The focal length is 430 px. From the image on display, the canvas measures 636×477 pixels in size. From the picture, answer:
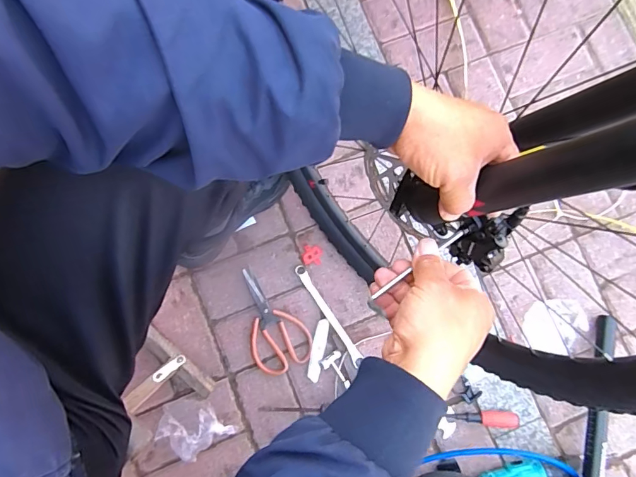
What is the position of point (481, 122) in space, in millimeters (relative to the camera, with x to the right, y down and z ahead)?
(124, -88, 320)

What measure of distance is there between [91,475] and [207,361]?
1.390ft

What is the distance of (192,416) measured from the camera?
2.447ft

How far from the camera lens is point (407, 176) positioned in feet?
1.457

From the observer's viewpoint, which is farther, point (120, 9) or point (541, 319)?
point (541, 319)

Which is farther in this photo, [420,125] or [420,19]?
[420,19]

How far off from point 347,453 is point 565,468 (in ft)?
2.111

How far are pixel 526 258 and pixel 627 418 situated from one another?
34.3cm

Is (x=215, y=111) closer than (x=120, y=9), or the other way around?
(x=120, y=9)

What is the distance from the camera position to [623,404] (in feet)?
1.473

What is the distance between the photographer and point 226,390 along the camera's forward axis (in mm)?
786

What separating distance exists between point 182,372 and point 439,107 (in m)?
0.651

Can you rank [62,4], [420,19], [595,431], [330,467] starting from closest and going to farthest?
[62,4] < [330,467] < [595,431] < [420,19]

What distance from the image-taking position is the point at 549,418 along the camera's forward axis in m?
0.763

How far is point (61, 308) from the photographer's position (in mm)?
365

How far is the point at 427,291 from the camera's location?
333mm

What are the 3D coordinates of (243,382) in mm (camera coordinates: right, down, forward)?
(-133, 260, 789)

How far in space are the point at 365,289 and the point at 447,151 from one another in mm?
512

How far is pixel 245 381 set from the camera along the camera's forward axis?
0.789 m

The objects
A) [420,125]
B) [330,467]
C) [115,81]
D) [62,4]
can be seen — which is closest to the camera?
[62,4]

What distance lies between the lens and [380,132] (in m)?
0.316

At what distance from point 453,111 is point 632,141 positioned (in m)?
0.117

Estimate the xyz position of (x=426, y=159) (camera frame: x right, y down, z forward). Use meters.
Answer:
(0.083, -0.060, 0.322)
